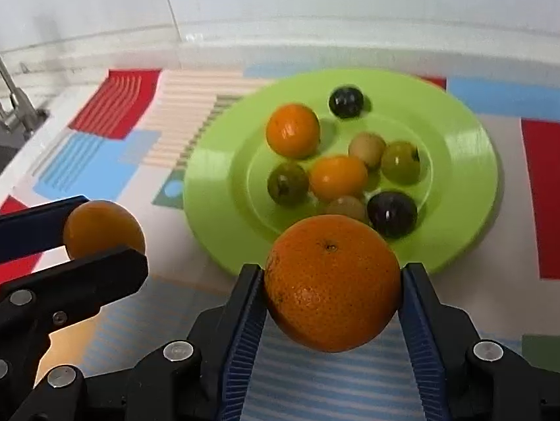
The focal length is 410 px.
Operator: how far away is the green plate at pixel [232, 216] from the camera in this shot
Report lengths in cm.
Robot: 26.1 cm
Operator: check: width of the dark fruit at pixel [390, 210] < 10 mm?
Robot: No
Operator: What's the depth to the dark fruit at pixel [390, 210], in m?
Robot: 0.230 m
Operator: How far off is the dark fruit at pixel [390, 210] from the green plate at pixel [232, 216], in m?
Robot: 0.104 m
